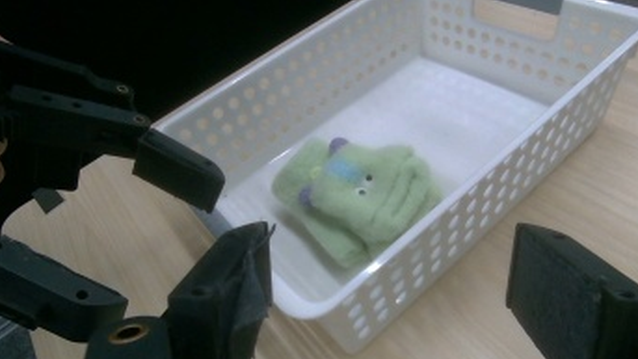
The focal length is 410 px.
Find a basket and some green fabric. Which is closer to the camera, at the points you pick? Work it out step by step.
Basket: pixel (404, 73), depth ~ 40.5 cm
Green fabric: pixel (358, 190), depth ~ 27.2 cm
Comparison: 27.2 < 40.5
Closer: green fabric
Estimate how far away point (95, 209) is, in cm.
38.3
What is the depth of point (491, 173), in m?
0.219
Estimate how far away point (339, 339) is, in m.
0.220
